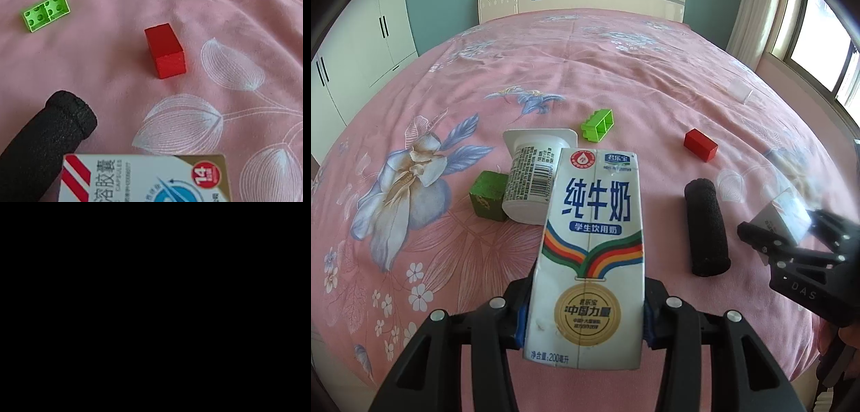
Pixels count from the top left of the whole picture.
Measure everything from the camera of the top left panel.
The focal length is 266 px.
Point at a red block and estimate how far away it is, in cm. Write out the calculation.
Location: (166, 50)
Edges: (151, 55), (181, 46)
Size in the image = sqrt((181 - 151)^2 + (55 - 46)^2) = 31 px
True size ≈ 2.2 cm
Distance = focal length * true size / size in the image = 266 * 2.2 / 31 = 18.9 cm
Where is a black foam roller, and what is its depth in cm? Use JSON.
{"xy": [36, 168], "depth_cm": 12.5}
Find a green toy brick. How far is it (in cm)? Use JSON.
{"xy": [46, 11], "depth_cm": 22.3}
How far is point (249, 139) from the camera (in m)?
0.15
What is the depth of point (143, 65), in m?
0.20
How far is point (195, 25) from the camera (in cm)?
22.4
